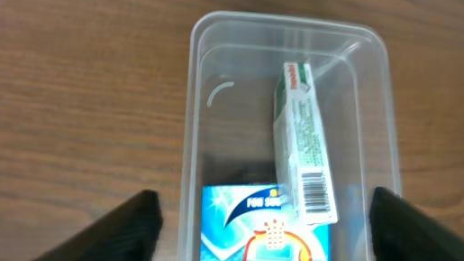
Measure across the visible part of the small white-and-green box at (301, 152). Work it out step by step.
Real span ~ 11.8 cm
Edges: (289, 61), (311, 225)
Apparent span = sqrt((311 - 289)**2 + (225 - 61)**2) = 165 px
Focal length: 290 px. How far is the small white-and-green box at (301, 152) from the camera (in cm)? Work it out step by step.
Distance from the camera = focal length * real span / apparent span = 290 * 11.8 / 165 = 20.7 cm
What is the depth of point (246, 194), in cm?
22.3
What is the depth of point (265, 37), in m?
0.200
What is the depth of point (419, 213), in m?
0.074
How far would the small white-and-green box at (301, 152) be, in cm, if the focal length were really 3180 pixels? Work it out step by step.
Distance from the camera = focal length * real span / apparent span = 3180 * 11.8 / 165 = 227.4 cm
